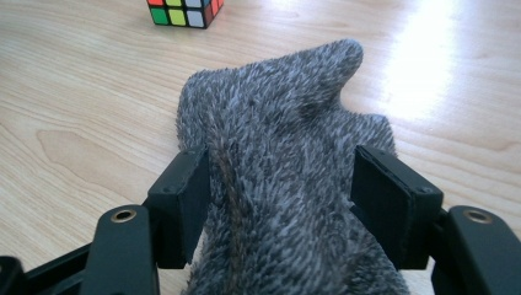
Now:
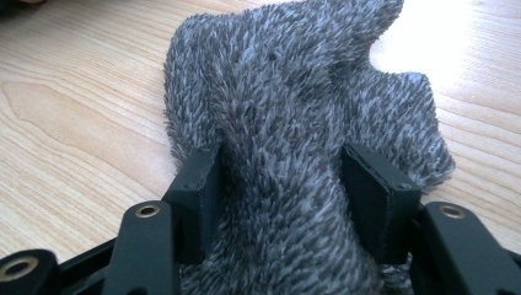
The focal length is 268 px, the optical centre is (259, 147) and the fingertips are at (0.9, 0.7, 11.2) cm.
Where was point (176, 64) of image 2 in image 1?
[182, 118]
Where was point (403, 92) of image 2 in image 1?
[369, 130]
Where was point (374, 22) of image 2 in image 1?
[337, 72]
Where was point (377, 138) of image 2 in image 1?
[350, 167]
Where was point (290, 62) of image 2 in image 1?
[266, 105]
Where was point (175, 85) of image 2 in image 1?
[183, 136]
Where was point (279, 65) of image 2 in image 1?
[257, 109]
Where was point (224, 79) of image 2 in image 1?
[215, 122]
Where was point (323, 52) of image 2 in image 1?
[293, 97]
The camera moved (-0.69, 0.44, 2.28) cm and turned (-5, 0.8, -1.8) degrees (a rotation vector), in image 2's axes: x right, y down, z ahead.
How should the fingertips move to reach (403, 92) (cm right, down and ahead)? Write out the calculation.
In image 1: (369, 130)
Lens distortion: small
With the camera's turn undone = (369, 130) rotated by (5, -0.8, 1.8) degrees = (366, 110)
Shift in x = 366 - 403 = -37 px
Pixels from centre = 366 - 259 = 107 px
Depth = (focal length * move right - pixels from centre * move ahead) / shift = (268 * (-0.69) - 107 * 2.28) / (-37) = (-184.92 - 243.96) / (-37) = -428.88 / (-37) = 11.6 cm
Right of the camera = (x - centre x) * depth / focal length = (403 - 259) * 11.6 / 268 = 6.2 cm
Down from the camera = (y - centre y) * depth / focal length = (92 - 147) * 11.6 / 268 = -2.4 cm
From the fingertips = (right, down, depth) - fingertips = (6.2, -2.4, 11.6) - (0.9, 0.7, 11.2) = (5.3, -3.1, 0.4) cm
Between the fingers? no
